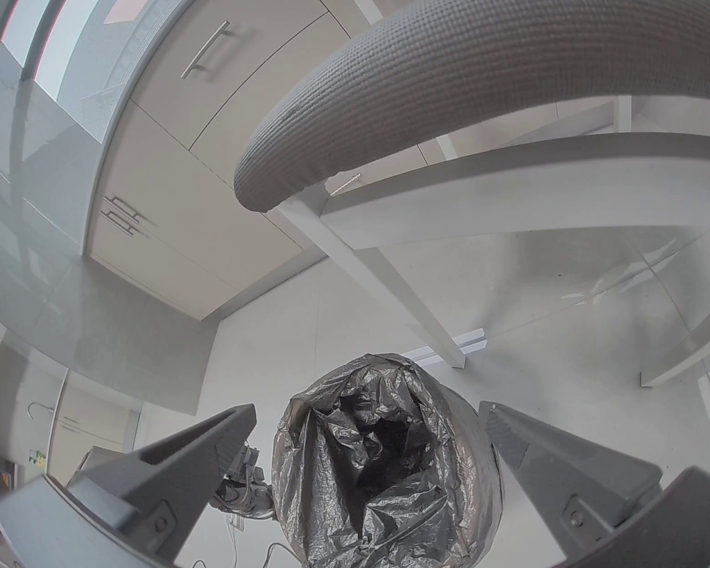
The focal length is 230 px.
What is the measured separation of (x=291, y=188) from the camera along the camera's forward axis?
0.102 metres

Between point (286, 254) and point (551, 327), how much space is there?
752 mm

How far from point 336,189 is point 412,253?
26.7 centimetres

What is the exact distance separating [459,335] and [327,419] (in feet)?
1.011

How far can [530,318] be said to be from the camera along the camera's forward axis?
0.364 metres

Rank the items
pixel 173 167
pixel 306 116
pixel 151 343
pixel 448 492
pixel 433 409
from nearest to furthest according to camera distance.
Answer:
pixel 306 116
pixel 448 492
pixel 433 409
pixel 173 167
pixel 151 343

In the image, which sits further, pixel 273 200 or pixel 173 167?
pixel 173 167

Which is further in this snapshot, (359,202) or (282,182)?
(359,202)

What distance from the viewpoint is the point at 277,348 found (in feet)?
2.517

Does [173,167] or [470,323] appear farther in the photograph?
[173,167]

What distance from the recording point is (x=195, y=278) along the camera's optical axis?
84.8 cm

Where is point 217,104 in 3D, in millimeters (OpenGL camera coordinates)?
(-310, 401, -405)

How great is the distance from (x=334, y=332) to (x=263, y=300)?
0.505 meters

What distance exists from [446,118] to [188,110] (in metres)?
0.647

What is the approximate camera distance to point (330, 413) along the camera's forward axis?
0.821 ft

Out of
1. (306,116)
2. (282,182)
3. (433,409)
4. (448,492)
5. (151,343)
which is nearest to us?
(306,116)

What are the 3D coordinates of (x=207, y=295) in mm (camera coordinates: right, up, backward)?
(-647, -46, -933)

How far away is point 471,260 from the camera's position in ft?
1.652

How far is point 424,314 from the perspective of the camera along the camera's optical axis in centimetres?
26.7

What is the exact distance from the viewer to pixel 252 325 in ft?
3.133

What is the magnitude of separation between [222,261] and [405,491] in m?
0.856

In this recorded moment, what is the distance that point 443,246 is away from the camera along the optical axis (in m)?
0.574

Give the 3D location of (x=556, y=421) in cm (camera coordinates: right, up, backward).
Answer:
(31.3, -21.2, -25.6)
